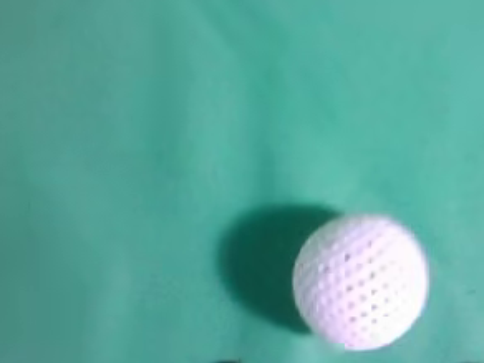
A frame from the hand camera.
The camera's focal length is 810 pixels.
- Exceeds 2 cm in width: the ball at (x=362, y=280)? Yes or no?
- yes
